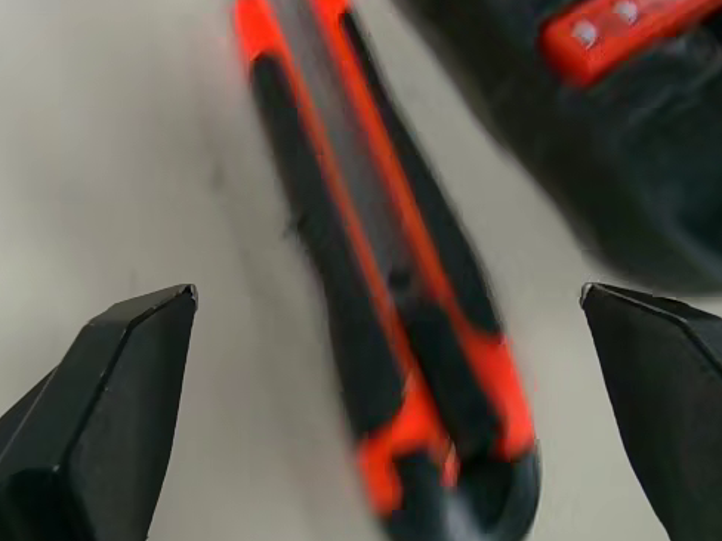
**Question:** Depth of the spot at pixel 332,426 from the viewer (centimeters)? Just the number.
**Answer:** 12.4

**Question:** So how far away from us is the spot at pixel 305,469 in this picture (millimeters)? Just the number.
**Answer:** 121

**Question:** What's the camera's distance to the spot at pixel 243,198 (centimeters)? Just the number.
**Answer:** 13.3

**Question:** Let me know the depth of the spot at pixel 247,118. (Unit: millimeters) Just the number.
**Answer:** 138

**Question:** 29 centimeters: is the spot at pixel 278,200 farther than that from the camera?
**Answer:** nope

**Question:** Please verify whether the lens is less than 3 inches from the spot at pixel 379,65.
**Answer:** nope

